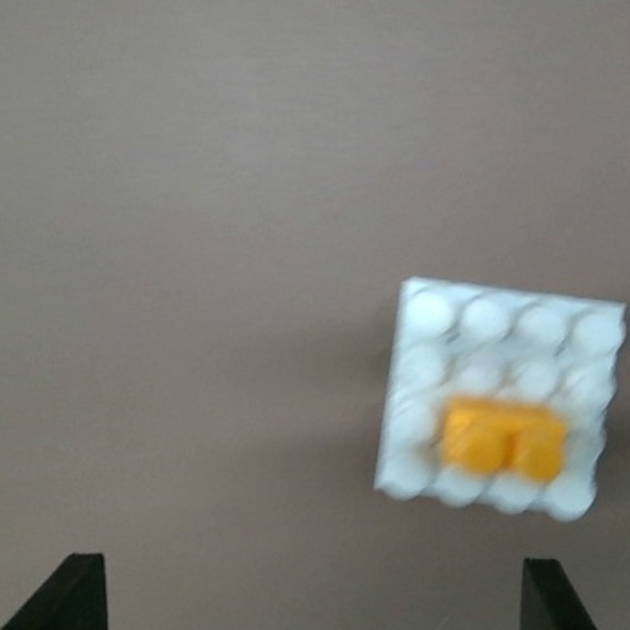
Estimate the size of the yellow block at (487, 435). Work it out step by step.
Real size ≈ 6.4 cm
Edge pixels: (443, 430), (563, 446)
Size in pixels = √((563 - 443)² + (446 - 430)²) = 121 px
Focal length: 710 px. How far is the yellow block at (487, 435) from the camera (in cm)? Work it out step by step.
Distance from the camera = focal length × real size / size in pixels = 710 × 6.4 / 121 = 37.6 cm
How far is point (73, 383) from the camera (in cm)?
42.9
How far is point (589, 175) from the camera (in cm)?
39.8
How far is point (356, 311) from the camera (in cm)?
41.6
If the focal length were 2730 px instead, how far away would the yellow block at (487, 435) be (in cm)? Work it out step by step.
Distance from the camera = focal length × real size / size in pixels = 2730 × 6.4 / 121 = 144.4 cm
